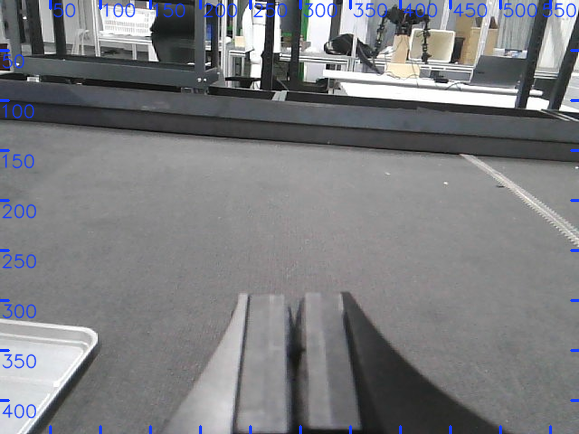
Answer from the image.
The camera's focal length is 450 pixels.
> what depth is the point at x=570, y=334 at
38.9 cm
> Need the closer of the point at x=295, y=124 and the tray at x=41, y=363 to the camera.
the tray at x=41, y=363
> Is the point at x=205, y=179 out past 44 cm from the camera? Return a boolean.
true
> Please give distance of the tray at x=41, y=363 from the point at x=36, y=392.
2.9 cm
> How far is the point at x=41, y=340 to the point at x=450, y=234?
45.8 cm
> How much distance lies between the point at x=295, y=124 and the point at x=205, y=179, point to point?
30.3 cm
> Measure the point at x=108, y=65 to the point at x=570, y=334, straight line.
157.4 cm
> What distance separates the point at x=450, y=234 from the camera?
56.9 cm
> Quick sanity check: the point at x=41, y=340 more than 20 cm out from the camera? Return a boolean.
true
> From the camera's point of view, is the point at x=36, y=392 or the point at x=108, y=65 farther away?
the point at x=108, y=65
